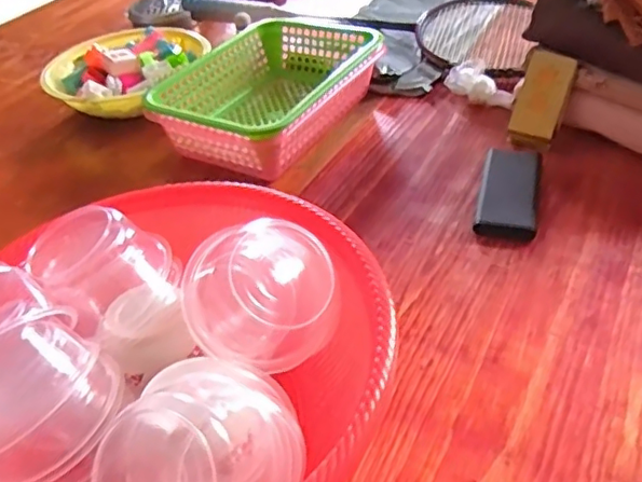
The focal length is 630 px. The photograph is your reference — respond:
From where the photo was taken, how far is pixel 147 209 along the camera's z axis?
1.854 feet

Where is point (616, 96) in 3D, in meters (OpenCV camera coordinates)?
(0.344, -0.168, 0.729)

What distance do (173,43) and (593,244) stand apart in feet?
2.317

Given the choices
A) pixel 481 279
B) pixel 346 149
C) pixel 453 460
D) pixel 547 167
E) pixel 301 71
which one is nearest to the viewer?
pixel 453 460

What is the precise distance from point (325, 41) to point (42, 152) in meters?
0.447

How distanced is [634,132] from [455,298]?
1.049 ft

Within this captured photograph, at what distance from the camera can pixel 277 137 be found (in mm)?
724

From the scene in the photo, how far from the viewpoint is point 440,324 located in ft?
1.908

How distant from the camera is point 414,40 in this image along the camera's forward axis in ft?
3.267

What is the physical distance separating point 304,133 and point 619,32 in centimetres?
37.6

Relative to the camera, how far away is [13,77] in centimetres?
111.1

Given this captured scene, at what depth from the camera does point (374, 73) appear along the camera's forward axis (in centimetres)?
91.1

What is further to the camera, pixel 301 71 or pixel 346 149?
pixel 301 71

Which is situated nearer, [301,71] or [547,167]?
[547,167]

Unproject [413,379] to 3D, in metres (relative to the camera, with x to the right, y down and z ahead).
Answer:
(0.079, 0.117, 0.538)

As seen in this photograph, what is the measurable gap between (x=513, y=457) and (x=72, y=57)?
34.04 inches

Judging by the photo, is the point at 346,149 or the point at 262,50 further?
the point at 262,50

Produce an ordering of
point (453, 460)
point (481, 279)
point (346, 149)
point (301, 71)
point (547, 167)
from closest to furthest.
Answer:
point (453, 460) < point (481, 279) < point (547, 167) < point (346, 149) < point (301, 71)

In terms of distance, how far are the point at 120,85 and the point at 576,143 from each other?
64.6 cm

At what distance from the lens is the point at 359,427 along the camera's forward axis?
37.6 cm

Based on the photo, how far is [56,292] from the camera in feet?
1.619

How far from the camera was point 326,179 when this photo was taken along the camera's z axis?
77.1cm

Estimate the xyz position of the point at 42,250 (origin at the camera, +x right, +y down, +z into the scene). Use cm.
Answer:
(-23.1, 0.8, 51.4)
